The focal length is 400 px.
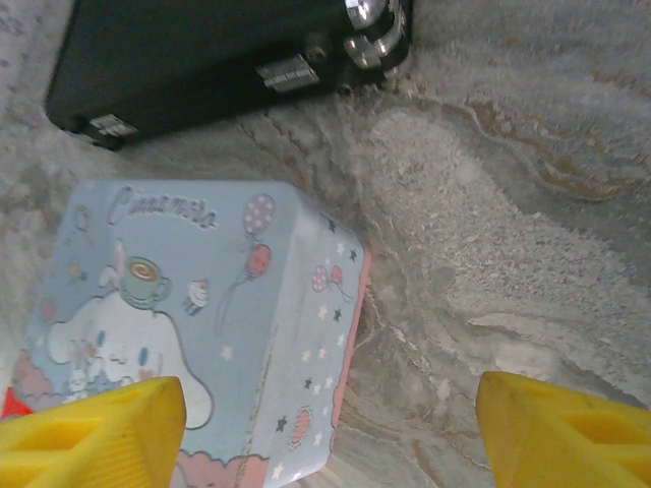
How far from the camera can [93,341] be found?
0.195 m

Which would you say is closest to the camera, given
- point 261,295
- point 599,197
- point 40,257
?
point 261,295

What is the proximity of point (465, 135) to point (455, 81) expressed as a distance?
0.034 metres

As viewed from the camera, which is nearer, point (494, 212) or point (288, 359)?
point (288, 359)

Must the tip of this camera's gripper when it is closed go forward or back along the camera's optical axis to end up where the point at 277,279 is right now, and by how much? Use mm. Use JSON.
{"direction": "forward", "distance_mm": 54}

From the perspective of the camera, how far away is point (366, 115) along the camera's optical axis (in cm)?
24.0

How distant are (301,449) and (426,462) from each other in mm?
56

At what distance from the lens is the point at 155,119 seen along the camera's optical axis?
0.980 ft

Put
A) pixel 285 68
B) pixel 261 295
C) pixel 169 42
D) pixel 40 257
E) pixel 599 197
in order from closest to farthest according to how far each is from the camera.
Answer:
pixel 261 295, pixel 599 197, pixel 285 68, pixel 169 42, pixel 40 257

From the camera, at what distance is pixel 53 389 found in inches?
7.88

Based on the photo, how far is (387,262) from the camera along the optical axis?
21.0 centimetres

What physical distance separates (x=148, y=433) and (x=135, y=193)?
156mm

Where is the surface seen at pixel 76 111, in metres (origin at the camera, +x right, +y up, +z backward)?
(-0.191, 0.102, -0.300)

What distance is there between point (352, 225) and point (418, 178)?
1.74 inches

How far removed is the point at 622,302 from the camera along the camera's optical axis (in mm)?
156

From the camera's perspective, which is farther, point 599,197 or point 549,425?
point 599,197

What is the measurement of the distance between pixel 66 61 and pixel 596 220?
1.269 ft

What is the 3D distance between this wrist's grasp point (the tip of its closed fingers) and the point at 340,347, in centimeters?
9.9

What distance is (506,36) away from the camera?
209 mm

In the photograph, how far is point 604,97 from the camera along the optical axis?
0.178m

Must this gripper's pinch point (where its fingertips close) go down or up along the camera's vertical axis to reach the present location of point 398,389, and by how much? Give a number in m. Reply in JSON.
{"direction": "down", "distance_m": 0.034}

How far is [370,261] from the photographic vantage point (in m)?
0.214

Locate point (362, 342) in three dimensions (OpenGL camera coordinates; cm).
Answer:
(1.8, -5.0, -20.5)

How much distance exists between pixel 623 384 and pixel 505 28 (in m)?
0.180

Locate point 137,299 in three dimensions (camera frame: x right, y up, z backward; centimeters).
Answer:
(-8.8, -2.6, -18.4)

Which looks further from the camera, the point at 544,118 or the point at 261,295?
the point at 544,118

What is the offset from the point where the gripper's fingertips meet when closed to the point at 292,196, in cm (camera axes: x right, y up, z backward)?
(-1.4, 5.4, -5.9)
